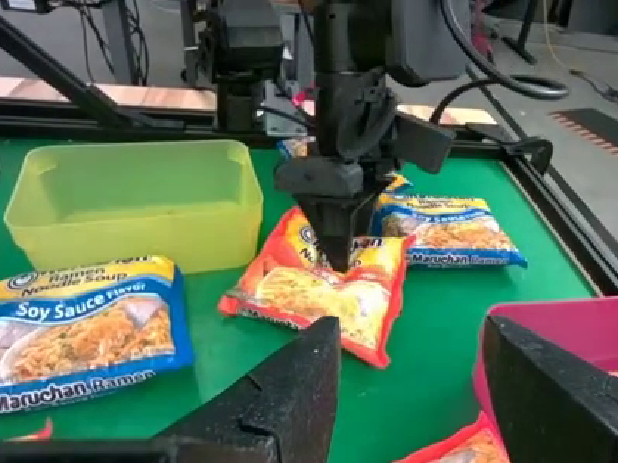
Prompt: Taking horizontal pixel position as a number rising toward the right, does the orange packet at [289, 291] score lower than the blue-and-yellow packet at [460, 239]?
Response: yes

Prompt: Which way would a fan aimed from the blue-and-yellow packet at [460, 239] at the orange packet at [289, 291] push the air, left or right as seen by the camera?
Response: left

